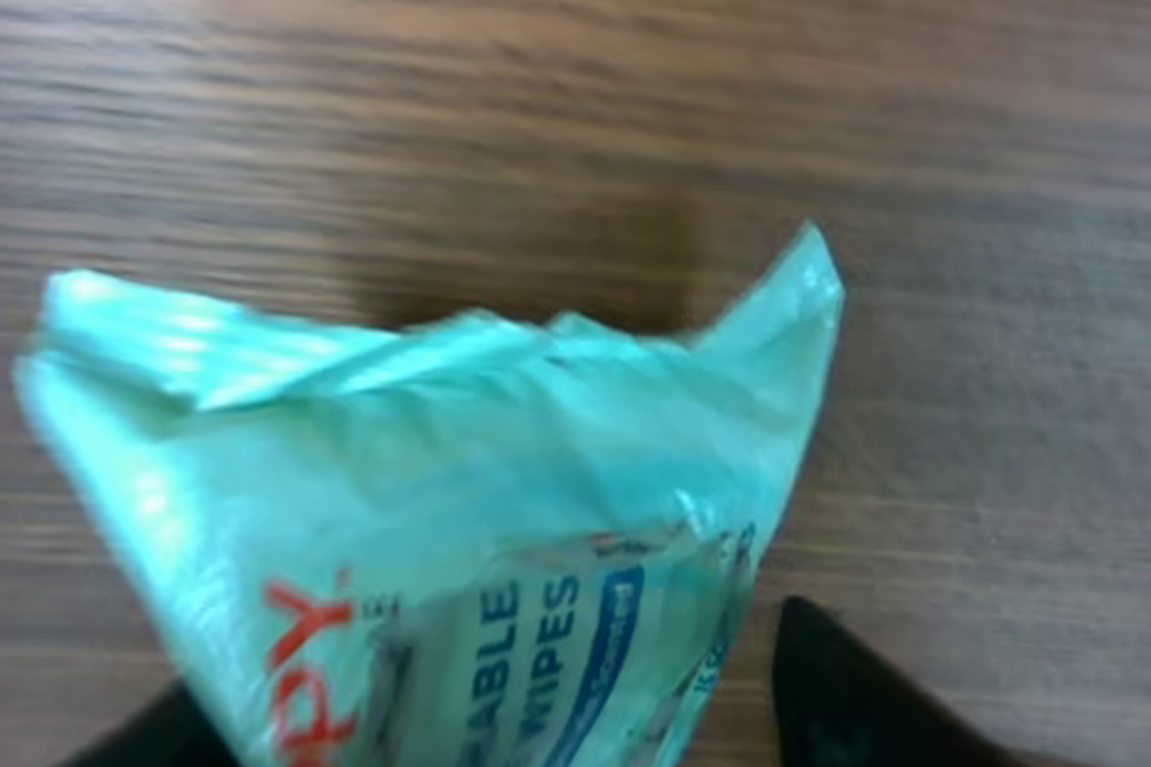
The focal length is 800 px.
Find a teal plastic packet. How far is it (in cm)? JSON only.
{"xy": [441, 515], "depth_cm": 6.9}
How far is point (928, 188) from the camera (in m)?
0.111
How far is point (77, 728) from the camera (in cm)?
12.7
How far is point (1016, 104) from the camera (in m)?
0.108
